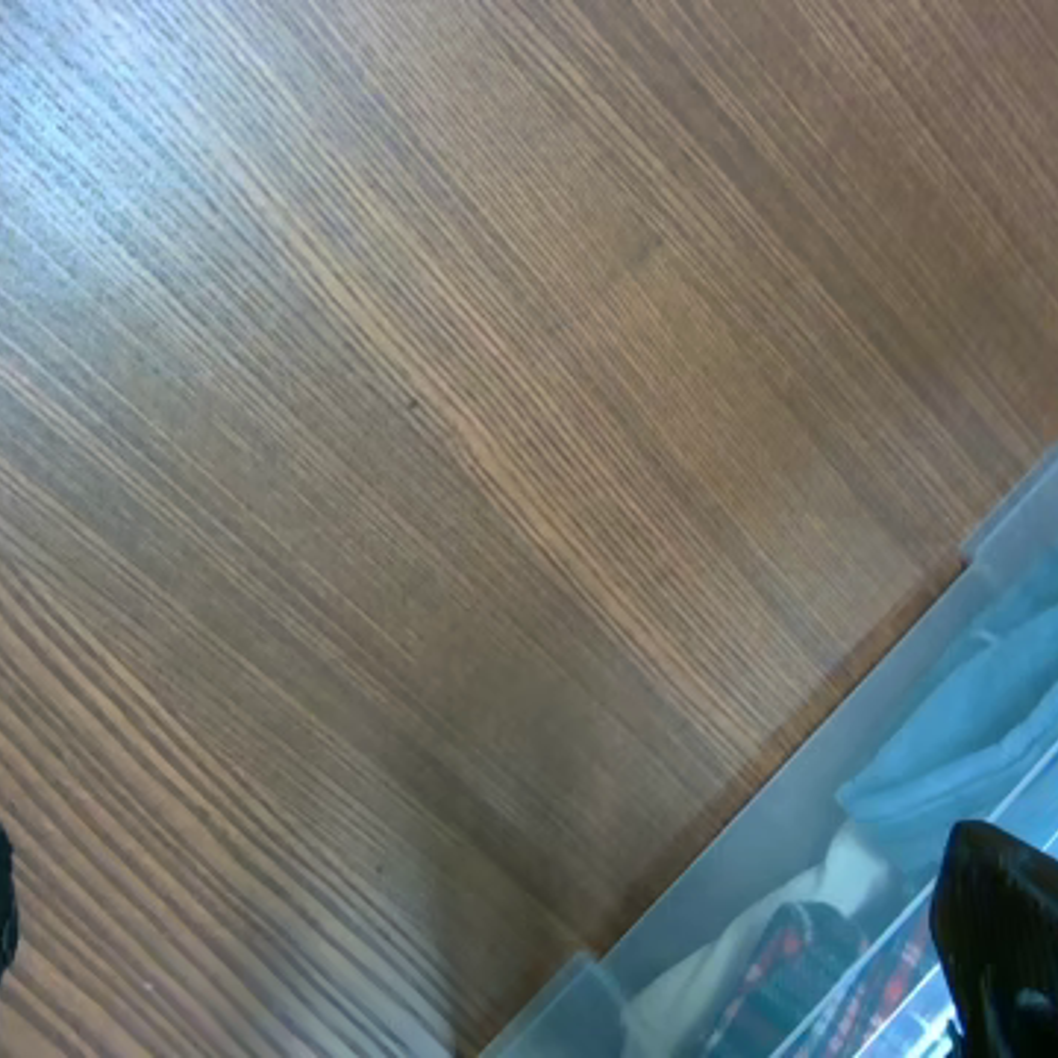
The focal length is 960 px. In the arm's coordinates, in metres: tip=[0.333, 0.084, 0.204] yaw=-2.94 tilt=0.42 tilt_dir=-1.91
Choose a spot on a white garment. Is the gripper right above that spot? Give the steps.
White garment: pixel (671, 1009)
Where the gripper would land: (328, 571)
Error right in the image ≈ 0.108 m
Error up in the image ≈ -0.142 m
Image right, in the arm's axes = (cos(yaw), sin(yaw)) = (cos(-2.94), sin(-2.94)) = (-0.980, -0.200)
Image up, in the arm's axes = (-sin(yaw), cos(yaw)) = (0.200, -0.980)
Move = error right * image right + error up * image up = 0.108 * (-0.980, -0.200) + (-0.142) * (0.200, -0.980) = (-0.134, 0.118) m
New position = tip + move = (0.333, 0.084) + (-0.134, 0.118) = (0.199, 0.202) m
Distance to move = sqrt((-0.134)^2 + 0.118^2) = 0.179 m
Lined up (within 0.02 m)? 0.179 >= 0.02, so no
